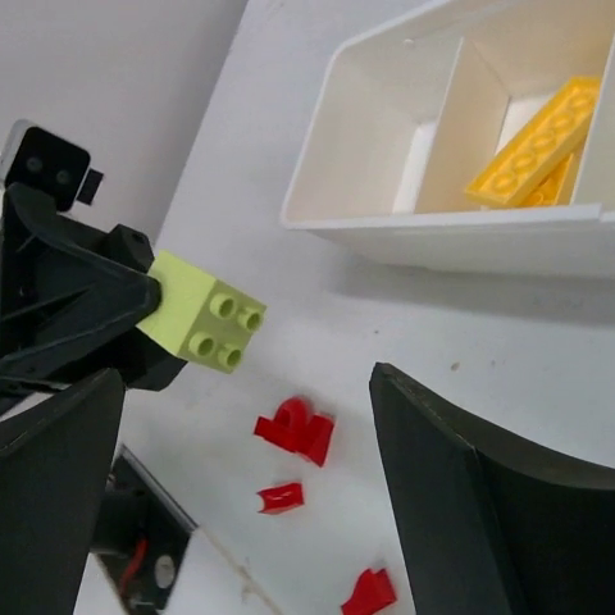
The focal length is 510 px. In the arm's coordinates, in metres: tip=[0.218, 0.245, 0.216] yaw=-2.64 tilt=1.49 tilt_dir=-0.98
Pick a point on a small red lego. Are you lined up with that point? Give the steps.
Small red lego: at (282, 499)
Where the gripper would land if lowered straight down: (546, 482)
Gap right in the picture ≈ -0.186 m
Gap up in the picture ≈ 0.023 m (as if seen from straight overhead; perspective puts the point's pixel below the landing spot)
Picture right, in the arm's axes = (cos(yaw), sin(yaw)) = (cos(-2.64), sin(-2.64)) = (-0.877, -0.481)
Picture up, in the arm's axes = (-sin(yaw), cos(yaw)) = (0.481, -0.877)
Move = gap right * picture right + gap up * picture up = -0.186 * (-0.877, -0.481) + 0.023 * (0.481, -0.877) = (0.174, 0.069) m
Target = tip + move = (0.218, 0.245) + (0.174, 0.069) = (0.392, 0.314) m
Distance to move = sqrt(0.174^2 + 0.069^2) = 0.187 m
Lined up (within 0.02 m)? 0.187 >= 0.02, so no
